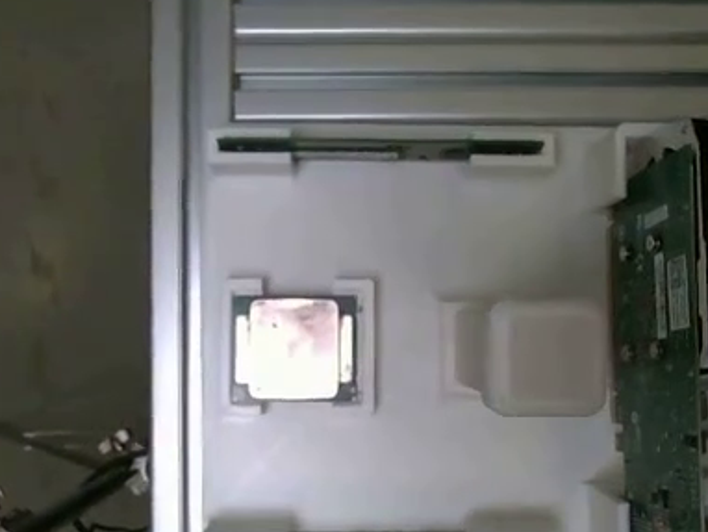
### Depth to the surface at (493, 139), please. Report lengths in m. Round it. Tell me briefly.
Approximately 0.30 m.

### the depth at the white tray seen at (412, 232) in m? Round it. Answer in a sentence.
That's 0.32 m.

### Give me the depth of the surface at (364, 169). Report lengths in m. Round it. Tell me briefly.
0.32 m or so.

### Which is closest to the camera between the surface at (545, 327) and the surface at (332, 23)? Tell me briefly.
Looks like the surface at (545, 327).

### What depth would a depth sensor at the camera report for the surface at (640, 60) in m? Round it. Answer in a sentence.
It's roughly 0.34 m from the lens.

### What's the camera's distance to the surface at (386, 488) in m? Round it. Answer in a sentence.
It's about 0.31 m away.

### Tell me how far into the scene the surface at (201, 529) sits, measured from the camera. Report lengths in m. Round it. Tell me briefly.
Approximately 0.32 m.

